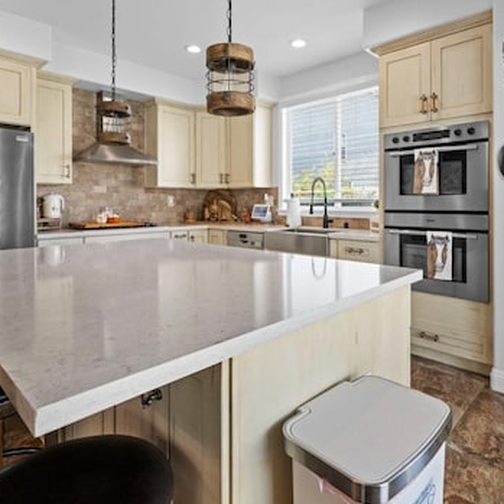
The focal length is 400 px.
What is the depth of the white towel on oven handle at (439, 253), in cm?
279.5
